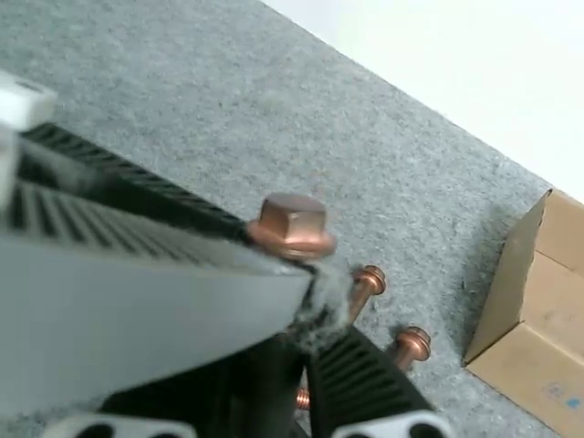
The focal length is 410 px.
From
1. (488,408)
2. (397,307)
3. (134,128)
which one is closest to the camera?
(488,408)

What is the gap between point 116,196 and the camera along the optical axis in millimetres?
101

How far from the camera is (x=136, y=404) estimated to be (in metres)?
0.078

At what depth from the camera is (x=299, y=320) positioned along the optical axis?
0.331ft

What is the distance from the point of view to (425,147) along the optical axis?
1.308 ft

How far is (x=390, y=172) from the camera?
1.156 feet

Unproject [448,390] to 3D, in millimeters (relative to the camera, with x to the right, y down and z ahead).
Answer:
(79, 92, 222)

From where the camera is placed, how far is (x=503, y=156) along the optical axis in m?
0.429

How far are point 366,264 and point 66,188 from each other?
8.03 inches

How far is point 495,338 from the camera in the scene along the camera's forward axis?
214mm

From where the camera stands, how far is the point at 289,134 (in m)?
0.350

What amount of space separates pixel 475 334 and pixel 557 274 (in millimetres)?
113

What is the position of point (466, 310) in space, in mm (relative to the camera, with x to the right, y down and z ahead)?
(106, 59, 266)

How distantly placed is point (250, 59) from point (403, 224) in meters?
0.243

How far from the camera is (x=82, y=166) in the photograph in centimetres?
9.4

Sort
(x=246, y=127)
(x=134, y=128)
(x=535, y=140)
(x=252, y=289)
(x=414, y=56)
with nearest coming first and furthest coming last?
(x=252, y=289), (x=134, y=128), (x=246, y=127), (x=535, y=140), (x=414, y=56)

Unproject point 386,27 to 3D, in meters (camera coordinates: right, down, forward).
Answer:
(0.093, -0.212, 0.457)

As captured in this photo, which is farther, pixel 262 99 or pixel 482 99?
pixel 482 99

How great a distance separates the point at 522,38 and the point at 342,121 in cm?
18.2

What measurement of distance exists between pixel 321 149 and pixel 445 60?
7.51 inches

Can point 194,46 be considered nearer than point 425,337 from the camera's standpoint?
No

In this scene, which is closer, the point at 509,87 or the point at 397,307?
the point at 397,307

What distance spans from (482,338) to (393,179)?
0.507 ft
